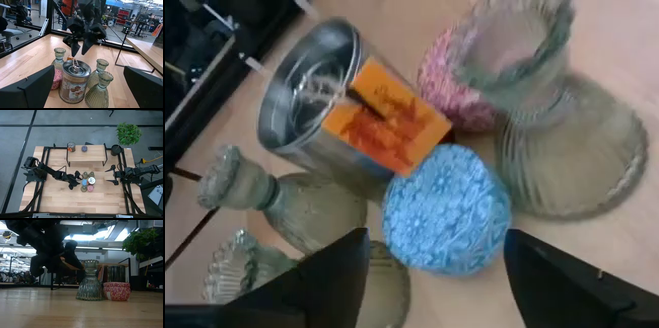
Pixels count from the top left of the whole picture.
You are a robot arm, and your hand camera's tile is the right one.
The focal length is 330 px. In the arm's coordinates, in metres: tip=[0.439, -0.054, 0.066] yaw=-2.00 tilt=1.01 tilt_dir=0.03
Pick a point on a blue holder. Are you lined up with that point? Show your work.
Blue holder: pixel (445, 207)
Spot straight below the gripper: (513, 282)
Error right in the image ≈ -0.013 m
Error up in the image ≈ 0.029 m
Image right, in the arm's axes = (cos(yaw), sin(yaw)) = (cos(-2.00), sin(-2.00)) = (-0.416, -0.909)
Image up, in the arm's axes = (-sin(yaw), cos(yaw)) = (0.909, -0.416)
Move = error right * image right + error up * image up = -0.013 * (-0.416, -0.909) + 0.029 * (0.909, -0.416) = (0.032, 0.000) m
Goal = tip + move = (0.439, -0.054) + (0.032, 0.000) = (0.471, -0.054) m
Length of the move = sqrt(0.032^2 + 0.000^2) = 0.032 m
Lined up (within 0.02 m)? 0.032 >= 0.02, so no
